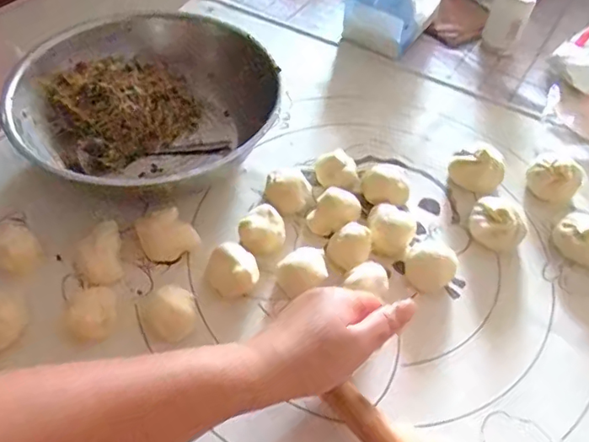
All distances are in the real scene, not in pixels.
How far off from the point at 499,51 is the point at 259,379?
0.605 metres

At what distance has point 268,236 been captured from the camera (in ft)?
1.591

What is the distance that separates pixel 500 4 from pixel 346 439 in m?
0.584

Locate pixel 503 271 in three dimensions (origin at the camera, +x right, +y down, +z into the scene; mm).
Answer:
(198, 47, 497)

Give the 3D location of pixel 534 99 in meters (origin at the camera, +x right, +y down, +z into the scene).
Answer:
(0.303, -0.154, 0.662)

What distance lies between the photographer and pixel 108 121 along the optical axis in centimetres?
56.0

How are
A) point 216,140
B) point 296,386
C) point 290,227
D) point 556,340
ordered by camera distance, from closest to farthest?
point 296,386 → point 556,340 → point 290,227 → point 216,140

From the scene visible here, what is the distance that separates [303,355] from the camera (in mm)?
328

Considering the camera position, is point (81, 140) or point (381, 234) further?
point (81, 140)

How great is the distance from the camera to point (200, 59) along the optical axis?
60.1 centimetres

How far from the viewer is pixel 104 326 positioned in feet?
1.406

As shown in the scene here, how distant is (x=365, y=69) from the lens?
0.679m

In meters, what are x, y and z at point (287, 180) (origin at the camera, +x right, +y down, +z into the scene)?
(-0.007, -0.041, 0.522)

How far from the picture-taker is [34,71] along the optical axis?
552mm

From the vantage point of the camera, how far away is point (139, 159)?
0.565 m

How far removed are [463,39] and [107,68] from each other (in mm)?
473

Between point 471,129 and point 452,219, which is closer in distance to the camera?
point 452,219

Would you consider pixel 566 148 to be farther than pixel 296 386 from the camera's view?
Yes

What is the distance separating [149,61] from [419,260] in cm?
37.5

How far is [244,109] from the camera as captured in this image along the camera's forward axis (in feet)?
1.989

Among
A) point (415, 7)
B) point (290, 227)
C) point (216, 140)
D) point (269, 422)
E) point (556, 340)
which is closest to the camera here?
point (269, 422)

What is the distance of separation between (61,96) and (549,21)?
69.5cm

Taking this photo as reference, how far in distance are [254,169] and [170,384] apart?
310mm
